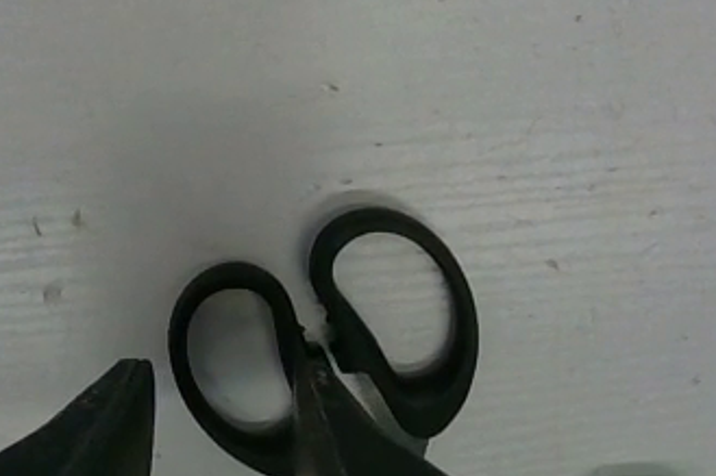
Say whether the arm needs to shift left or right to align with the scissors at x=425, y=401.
right

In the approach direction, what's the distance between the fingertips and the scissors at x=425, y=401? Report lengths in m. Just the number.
0.010

